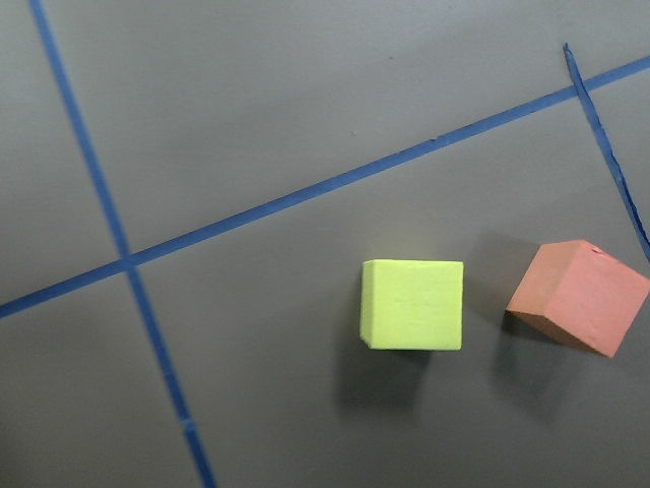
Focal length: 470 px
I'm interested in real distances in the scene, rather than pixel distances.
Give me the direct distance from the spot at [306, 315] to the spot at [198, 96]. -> approx 198 mm
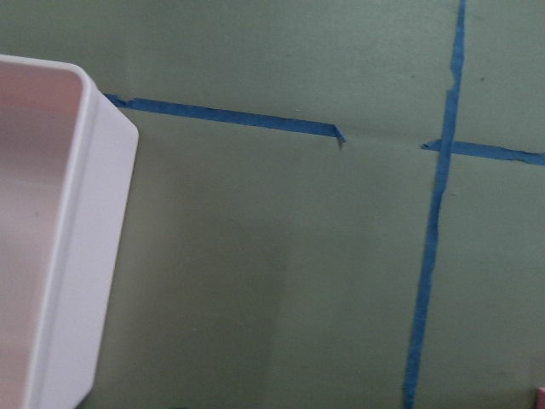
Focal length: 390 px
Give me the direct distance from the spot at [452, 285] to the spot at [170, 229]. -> approx 231 mm
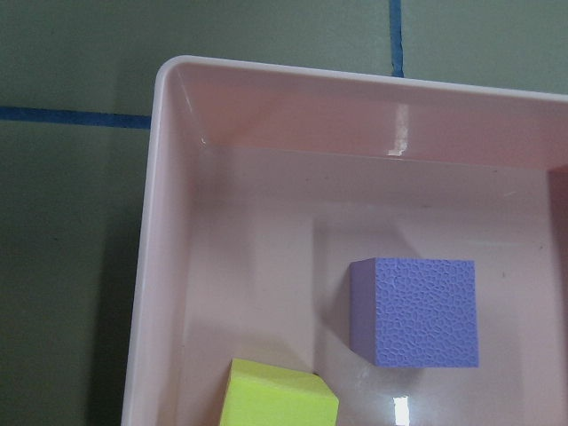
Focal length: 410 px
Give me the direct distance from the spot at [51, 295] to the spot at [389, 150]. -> approx 257 mm
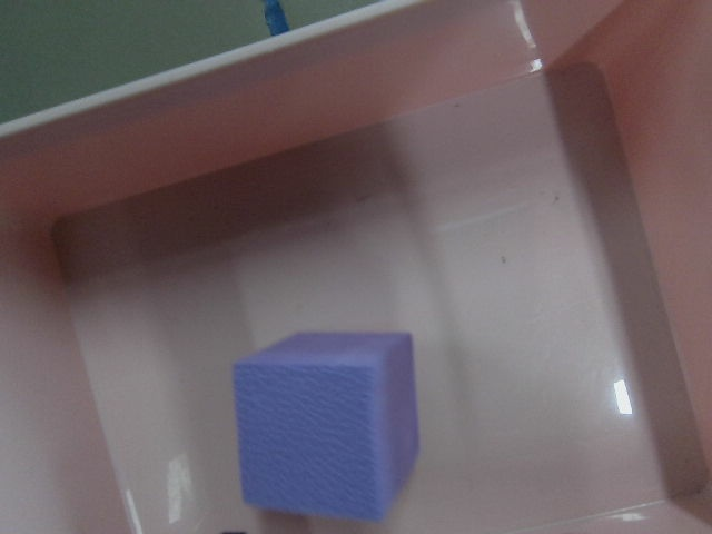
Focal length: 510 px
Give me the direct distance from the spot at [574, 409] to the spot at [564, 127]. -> approx 142 mm
